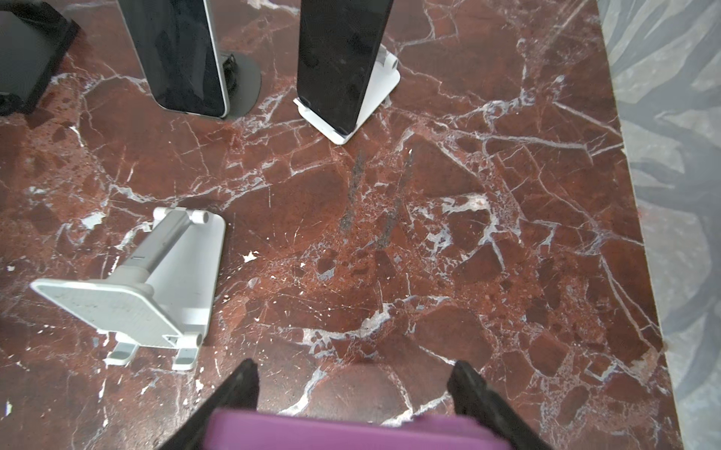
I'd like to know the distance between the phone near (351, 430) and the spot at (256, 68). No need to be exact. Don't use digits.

Three hundred thirty-three millimetres.

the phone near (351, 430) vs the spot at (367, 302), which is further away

The spot at (367, 302).

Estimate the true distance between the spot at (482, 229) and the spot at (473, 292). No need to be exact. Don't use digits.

Sixty-one millimetres.

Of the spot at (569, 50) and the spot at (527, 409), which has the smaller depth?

The spot at (527, 409).

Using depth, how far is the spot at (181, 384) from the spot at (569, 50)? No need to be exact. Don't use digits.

Five hundred forty-two millimetres.

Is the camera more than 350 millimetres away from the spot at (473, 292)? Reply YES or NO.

NO.

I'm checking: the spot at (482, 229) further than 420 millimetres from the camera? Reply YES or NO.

NO.

